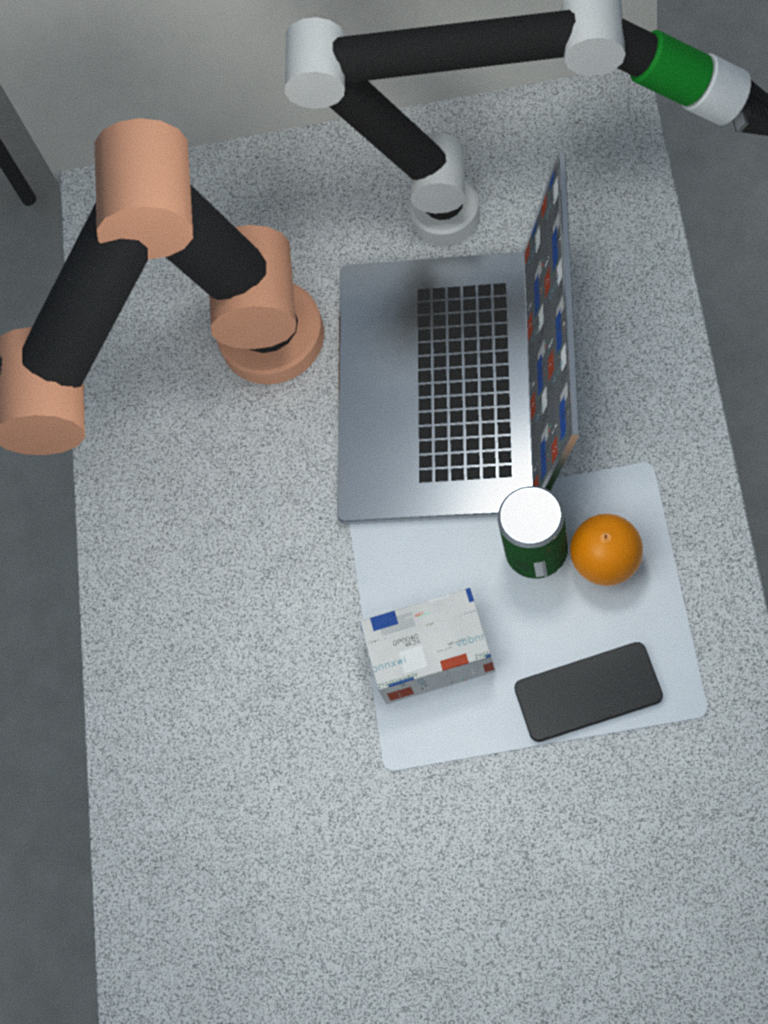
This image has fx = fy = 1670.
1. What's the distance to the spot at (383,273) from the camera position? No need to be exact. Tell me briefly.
I'd say 2.1 metres.
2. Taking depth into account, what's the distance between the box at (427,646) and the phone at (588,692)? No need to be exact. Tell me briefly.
Roughly 0.2 metres.
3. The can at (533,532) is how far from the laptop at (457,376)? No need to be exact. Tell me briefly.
0.3 metres or so.
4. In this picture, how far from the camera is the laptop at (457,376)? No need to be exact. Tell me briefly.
The depth is 2.0 metres.
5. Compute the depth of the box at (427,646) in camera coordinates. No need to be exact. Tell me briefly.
Estimated at 1.9 metres.
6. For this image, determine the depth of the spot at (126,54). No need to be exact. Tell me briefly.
Roughly 2.0 metres.
